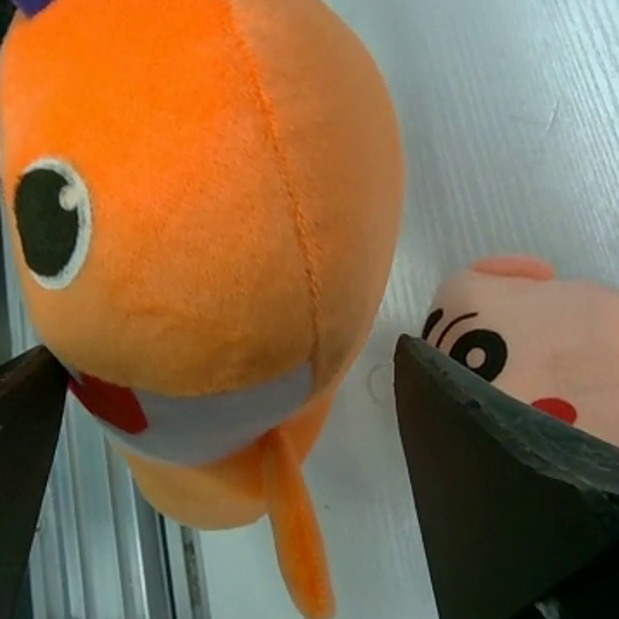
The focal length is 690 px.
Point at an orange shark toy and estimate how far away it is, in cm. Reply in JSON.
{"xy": [201, 154], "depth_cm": 11.6}
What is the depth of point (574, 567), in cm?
6.7
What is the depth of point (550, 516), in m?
0.072
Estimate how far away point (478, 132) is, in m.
0.328
